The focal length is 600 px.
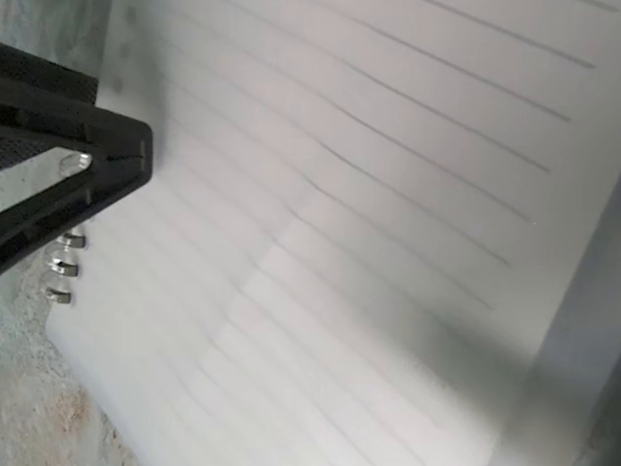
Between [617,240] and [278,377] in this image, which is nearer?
[617,240]

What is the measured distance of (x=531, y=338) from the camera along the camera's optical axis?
0.105 m

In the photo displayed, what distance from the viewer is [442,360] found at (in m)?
0.118

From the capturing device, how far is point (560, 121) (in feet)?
0.315

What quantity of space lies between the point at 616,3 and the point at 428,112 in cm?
3.7

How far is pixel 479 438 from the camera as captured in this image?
115mm

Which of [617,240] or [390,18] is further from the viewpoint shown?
[390,18]

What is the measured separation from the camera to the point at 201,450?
0.572 feet

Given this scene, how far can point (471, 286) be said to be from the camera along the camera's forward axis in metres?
0.112

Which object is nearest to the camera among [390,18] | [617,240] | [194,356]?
[617,240]

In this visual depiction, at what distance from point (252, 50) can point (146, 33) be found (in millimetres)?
46

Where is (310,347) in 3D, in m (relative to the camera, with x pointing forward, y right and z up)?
(0.141, 0.001, -0.024)

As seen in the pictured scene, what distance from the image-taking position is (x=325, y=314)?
137 mm

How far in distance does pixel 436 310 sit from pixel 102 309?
0.127 metres

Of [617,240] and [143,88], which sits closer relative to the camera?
[617,240]

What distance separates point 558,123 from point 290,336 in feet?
0.253

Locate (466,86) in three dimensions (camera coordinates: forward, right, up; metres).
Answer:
(0.106, 0.029, 0.025)

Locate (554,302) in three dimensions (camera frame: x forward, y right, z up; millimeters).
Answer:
(102, 42, -11)

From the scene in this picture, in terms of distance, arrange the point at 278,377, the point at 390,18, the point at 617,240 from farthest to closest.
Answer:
the point at 278,377
the point at 390,18
the point at 617,240

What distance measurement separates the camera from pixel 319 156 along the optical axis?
13.2 cm

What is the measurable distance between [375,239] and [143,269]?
8.7cm

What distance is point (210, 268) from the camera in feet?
0.532
